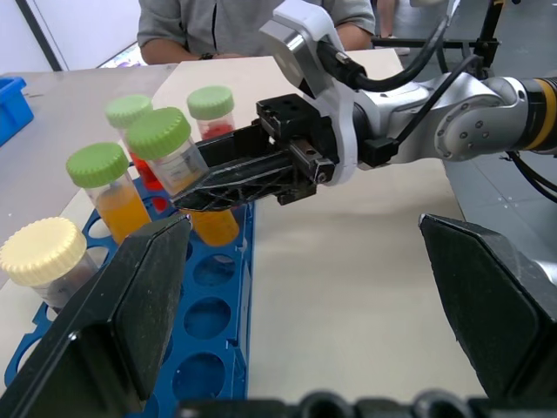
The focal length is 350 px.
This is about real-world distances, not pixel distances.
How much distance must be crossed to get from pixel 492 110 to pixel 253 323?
226 millimetres

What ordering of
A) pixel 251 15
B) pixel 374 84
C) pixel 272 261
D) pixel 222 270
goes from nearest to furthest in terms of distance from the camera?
pixel 374 84
pixel 222 270
pixel 272 261
pixel 251 15

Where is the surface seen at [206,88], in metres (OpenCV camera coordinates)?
(-0.056, -0.094, 0.266)

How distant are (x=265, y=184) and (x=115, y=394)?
0.160m

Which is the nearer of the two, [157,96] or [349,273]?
[349,273]

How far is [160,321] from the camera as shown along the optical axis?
0.254 feet

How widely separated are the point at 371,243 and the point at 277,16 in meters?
0.183

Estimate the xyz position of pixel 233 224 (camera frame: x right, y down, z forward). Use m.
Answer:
(-0.032, 0.011, 0.251)

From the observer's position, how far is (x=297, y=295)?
256 mm

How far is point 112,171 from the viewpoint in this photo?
0.210 m

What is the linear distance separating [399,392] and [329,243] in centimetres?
12.4

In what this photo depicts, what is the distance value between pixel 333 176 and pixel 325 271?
0.087m

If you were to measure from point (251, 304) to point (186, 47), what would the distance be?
36.06 inches

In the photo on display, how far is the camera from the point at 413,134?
24.3 centimetres

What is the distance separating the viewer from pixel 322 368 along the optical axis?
21.4 cm

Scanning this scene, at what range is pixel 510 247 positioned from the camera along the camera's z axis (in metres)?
0.073

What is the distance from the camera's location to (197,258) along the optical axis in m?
0.240

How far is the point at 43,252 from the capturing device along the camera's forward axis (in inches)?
6.18

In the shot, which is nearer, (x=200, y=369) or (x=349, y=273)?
(x=200, y=369)

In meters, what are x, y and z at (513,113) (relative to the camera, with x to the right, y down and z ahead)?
(0.169, -0.069, 0.243)

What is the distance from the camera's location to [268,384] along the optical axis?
0.691 feet

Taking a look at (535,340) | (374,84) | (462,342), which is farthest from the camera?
(374,84)

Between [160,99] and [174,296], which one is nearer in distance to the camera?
[174,296]
